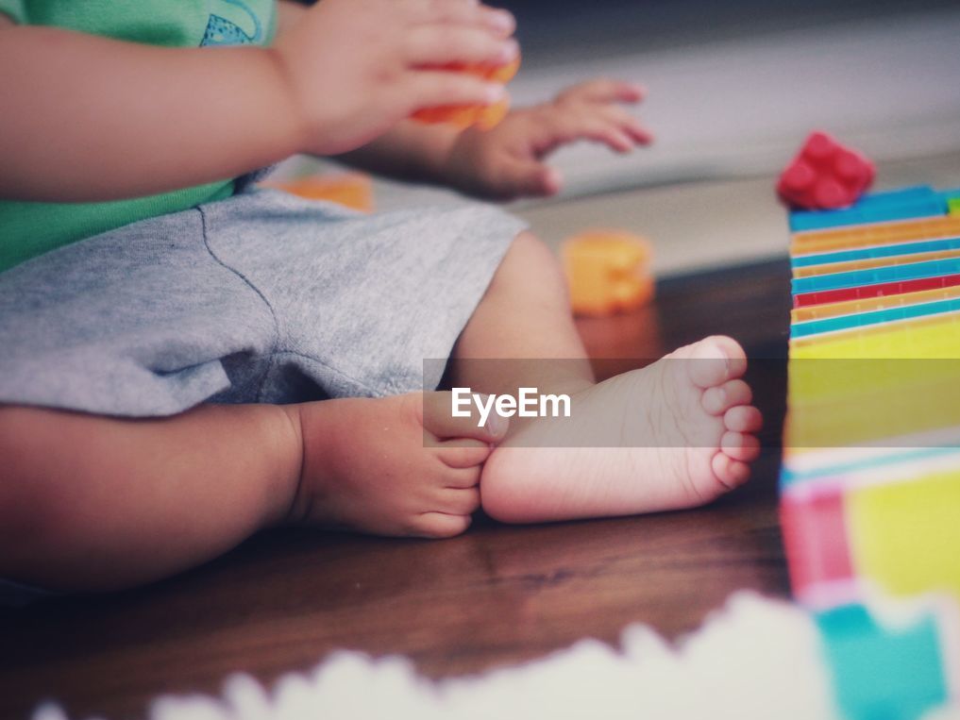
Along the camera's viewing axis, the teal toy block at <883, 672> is 54.1 cm out.
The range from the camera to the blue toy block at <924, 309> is 65.0 cm.
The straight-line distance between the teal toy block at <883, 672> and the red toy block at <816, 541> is 4.9 cm.
